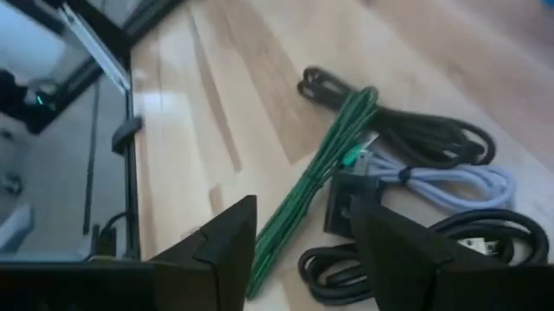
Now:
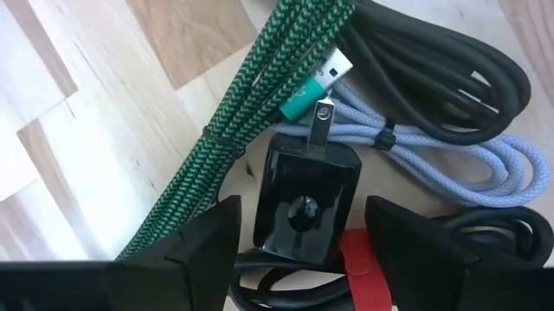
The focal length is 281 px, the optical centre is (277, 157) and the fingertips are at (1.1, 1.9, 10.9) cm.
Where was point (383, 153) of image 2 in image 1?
[408, 187]
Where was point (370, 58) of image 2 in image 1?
[392, 133]
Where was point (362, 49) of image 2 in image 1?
[387, 130]
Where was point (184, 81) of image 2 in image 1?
[296, 160]
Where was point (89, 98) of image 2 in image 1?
[247, 173]
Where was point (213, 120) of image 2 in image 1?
[307, 168]
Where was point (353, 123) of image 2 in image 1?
[386, 169]
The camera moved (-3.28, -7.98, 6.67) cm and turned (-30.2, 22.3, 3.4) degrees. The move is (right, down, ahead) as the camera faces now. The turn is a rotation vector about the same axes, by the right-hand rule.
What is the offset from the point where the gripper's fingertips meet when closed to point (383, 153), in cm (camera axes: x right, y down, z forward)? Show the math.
In image 1: (408, 187)
Lens distortion: small
Corrected for the turn = (408, 187) rotated by (30.2, -22.3, -3.4) degrees = (291, 29)
Shift in y = 29 - 153 = -124 px
Pixels from centre = 29 - 157 = -128 px
Depth = (focal length * move down - pixels from centre * move ahead) / shift = (281 * (-7.98) - (-128) * 6.67) / (-124) = (-2242.38 - (-853.76)) / (-124) = -1388.62 / (-124) = 11.2 cm
Right of the camera = (x - centre x) * depth / focal length = (383 - 277) * 11.2 / 281 = 4.2 cm
Down from the camera = (y - centre y) * depth / focal length = (153 - 157) * 11.2 / 281 = -0.2 cm
Offset = (right, down, depth) - fingertips = (4.2, -0.2, 11.2) - (1.1, 1.9, 10.9) = (3.1, -2.1, 0.3) cm
If I closed now, would that point be between the fingertips? no
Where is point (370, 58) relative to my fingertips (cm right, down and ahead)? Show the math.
In image 1: (392, 133)
Lens distortion: small
Corrected for the turn = (392, 133) rotated by (30.2, -22.3, -3.4) degrees = (279, -37)
Shift in y = -37 - 58 = -95 px
Pixels from centre = -37 - 157 = -194 px
Depth = (focal length * move down - pixels from centre * move ahead) / shift = (281 * (-7.98) - (-194) * 6.67) / (-95) = (-2242.38 - (-1293.98)) / (-95) = -948.4 / (-95) = 10.0 cm
Right of the camera = (x - centre x) * depth / focal length = (370 - 277) * 10.0 / 281 = 3.3 cm
Down from the camera = (y - centre y) * depth / focal length = (58 - 157) * 10.0 / 281 = -3.5 cm
Offset = (right, down, depth) - fingertips = (3.3, -3.5, 10.0) - (1.1, 1.9, 10.9) = (2.2, -5.4, -0.9) cm
If I closed now, would that point be between the fingertips? no
